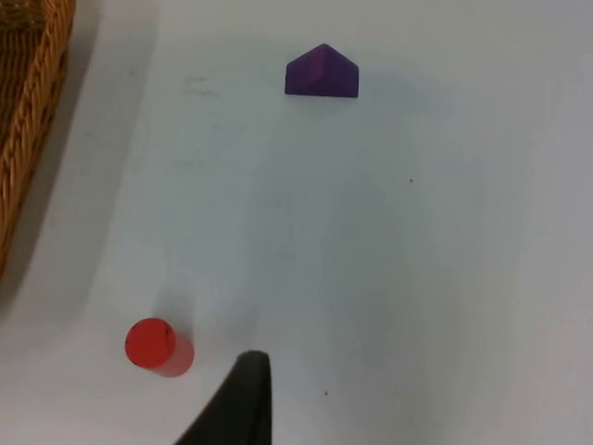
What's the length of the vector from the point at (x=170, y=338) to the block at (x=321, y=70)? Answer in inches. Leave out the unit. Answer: 9.0
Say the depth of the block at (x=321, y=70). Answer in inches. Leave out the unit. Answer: 16.8
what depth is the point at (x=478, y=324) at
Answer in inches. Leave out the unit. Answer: 15.4
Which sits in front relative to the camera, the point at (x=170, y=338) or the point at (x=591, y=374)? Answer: point at (x=170, y=338)
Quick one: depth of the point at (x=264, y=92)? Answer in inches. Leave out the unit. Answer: 18.1
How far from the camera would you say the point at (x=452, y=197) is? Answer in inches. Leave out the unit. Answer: 16.8
